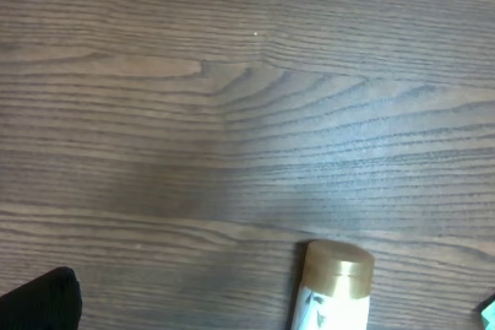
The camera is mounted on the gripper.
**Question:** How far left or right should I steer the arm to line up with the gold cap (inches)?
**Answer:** right by 1.4 in

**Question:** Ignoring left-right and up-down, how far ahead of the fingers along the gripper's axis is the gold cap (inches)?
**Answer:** 5.1 in

